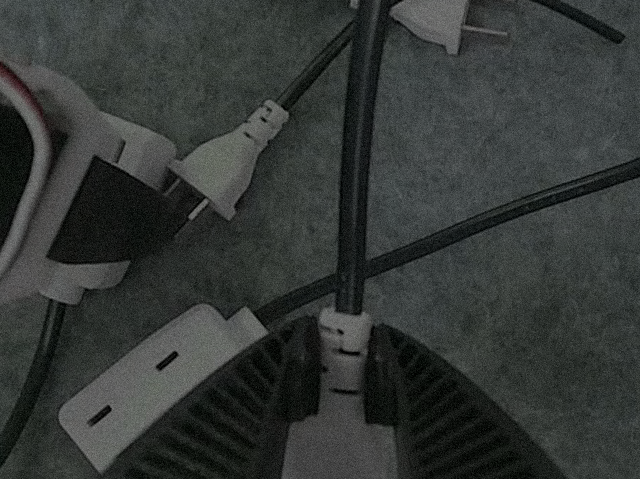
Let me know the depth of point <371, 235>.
Roughly 8 inches.
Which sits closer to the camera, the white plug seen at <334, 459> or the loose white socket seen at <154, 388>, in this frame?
The white plug.
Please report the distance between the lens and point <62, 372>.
Roughly 8 inches.
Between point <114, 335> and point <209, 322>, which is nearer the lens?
Point <209, 322>.
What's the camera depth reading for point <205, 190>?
Roughly 8 inches.
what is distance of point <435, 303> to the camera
Roughly 8 inches.
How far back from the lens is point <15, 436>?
Roughly 8 inches.
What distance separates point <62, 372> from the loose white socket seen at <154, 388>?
Roughly 2 inches.
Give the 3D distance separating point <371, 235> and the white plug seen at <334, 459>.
Roughly 4 inches.
